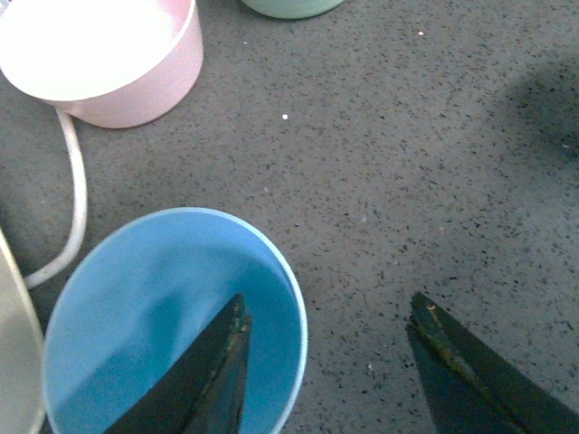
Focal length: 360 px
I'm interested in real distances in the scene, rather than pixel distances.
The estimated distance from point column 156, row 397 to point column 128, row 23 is 10.7 inches.
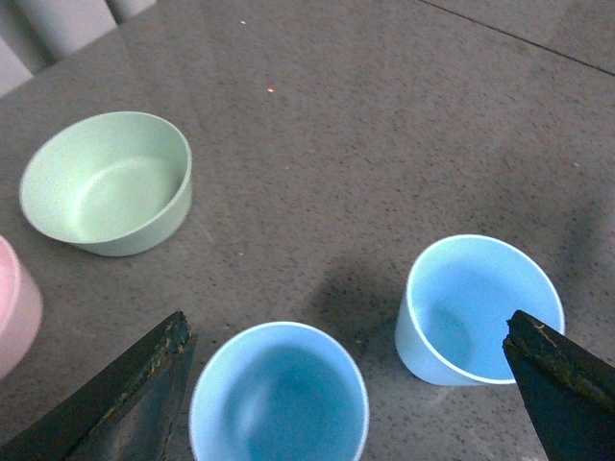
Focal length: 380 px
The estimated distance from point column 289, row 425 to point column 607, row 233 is 11.0 inches.
